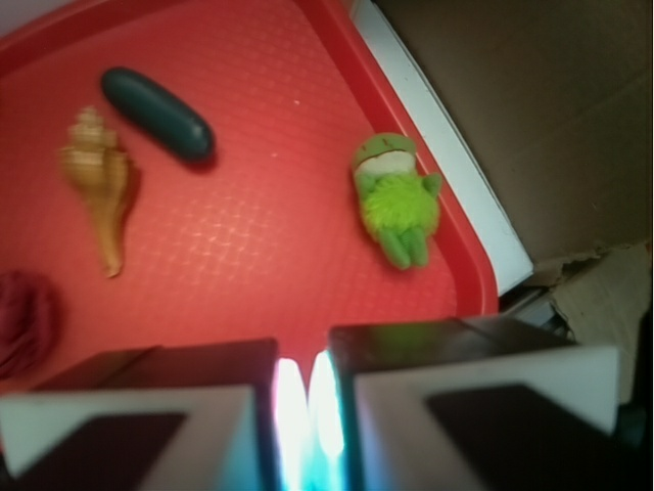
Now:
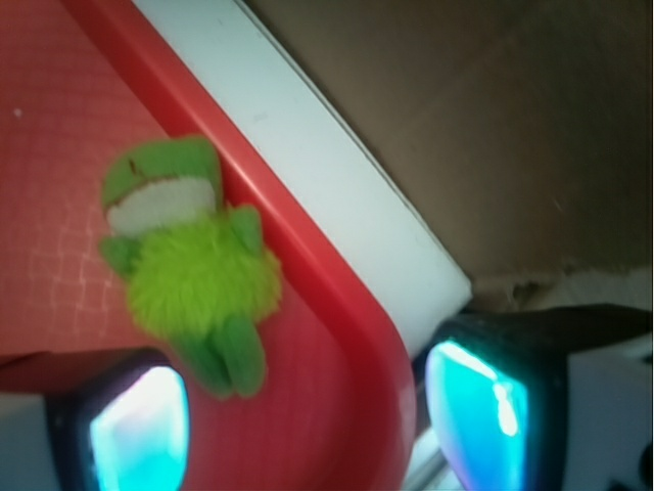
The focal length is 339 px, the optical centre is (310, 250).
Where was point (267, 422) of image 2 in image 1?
[403, 309]
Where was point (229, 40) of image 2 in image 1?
[411, 90]
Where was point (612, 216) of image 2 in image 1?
[622, 213]
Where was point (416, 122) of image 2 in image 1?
[519, 154]
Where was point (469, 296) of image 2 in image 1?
[530, 273]
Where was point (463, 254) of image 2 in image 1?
[532, 243]
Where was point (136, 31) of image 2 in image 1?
[377, 75]
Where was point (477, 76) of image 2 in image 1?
[560, 133]
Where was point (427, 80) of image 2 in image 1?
[531, 132]
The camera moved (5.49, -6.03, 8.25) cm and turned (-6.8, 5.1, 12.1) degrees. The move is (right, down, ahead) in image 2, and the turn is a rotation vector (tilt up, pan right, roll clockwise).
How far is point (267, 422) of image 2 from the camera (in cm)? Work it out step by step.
In image 1: (403, 309)
Lens distortion: small
Without the rotation = (403, 309) rotated by (6.8, -5.1, -12.1) degrees = (376, 251)
Disparity in y = 251 − 422 = -171 px
Pixels from centre = 251 − 250 = 1 px
Depth = (focal length × move down − pixels from centre × move ahead) / disparity = (339 × (-6.03) − 1 × 8.25) / (-171) = (-2044.17 − 8.25) / (-171) = -2052.42 / (-171) = 12.0 cm
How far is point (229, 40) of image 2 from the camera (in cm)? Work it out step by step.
In image 1: (411, 90)
Lens distortion: too large to triangulate
Depth by eye ≈ 13.1 cm
